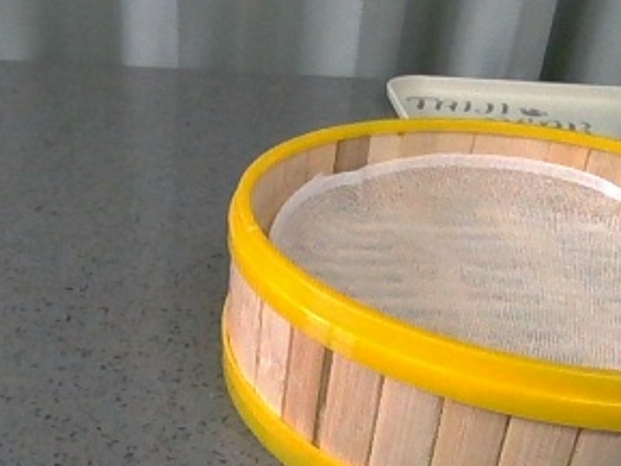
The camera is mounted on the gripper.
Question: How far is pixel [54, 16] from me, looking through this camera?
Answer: 71.8 cm

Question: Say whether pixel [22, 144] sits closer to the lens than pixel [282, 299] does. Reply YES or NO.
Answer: NO

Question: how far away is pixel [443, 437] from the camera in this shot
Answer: 22.6 cm

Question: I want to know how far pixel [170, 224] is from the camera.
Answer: 44.3 cm

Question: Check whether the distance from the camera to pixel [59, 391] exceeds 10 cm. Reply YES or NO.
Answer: YES

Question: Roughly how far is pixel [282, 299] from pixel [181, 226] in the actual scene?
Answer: 20.2 cm

